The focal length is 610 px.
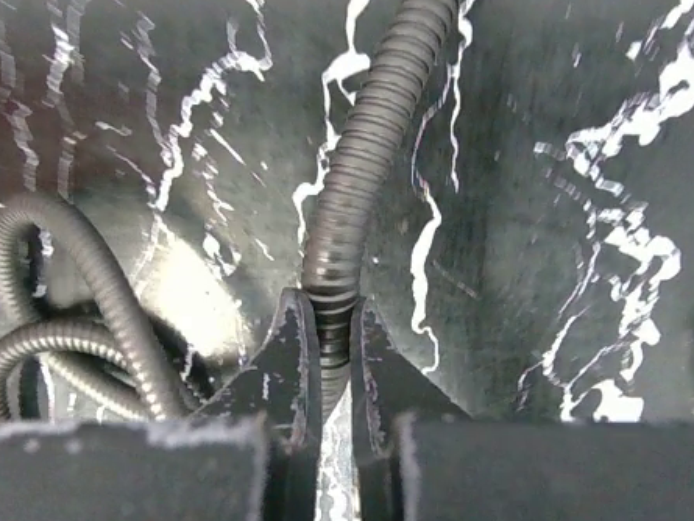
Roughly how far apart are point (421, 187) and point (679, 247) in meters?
0.108

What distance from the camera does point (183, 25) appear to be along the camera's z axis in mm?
255

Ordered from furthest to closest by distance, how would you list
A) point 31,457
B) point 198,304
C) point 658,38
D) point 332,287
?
1. point 198,304
2. point 658,38
3. point 332,287
4. point 31,457

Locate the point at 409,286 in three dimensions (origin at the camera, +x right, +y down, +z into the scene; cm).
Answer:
(2.7, 1.1, 26.5)

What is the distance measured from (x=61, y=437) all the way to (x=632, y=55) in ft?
0.845

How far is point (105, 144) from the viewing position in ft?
0.884

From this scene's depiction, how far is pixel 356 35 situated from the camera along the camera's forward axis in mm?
248

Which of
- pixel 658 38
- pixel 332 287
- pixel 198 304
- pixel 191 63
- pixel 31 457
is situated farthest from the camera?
pixel 198 304

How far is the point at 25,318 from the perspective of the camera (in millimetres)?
280

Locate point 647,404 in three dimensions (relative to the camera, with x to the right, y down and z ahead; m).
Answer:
(0.129, 0.061, 0.263)

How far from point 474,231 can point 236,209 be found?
104 millimetres

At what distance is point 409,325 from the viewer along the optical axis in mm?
269

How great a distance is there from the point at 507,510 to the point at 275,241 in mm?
241

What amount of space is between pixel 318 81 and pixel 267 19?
3.4cm

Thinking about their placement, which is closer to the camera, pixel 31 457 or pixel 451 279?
pixel 31 457

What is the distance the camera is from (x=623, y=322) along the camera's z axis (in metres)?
0.258

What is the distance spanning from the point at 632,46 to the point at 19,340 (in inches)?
11.24

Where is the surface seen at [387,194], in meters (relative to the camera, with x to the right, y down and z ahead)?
(0.017, -0.028, 0.259)

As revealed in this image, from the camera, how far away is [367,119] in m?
0.138

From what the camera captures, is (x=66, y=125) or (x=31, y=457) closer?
(x=31, y=457)

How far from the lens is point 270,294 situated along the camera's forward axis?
27.4cm

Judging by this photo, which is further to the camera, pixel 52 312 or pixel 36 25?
pixel 52 312

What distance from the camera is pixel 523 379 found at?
0.267 m
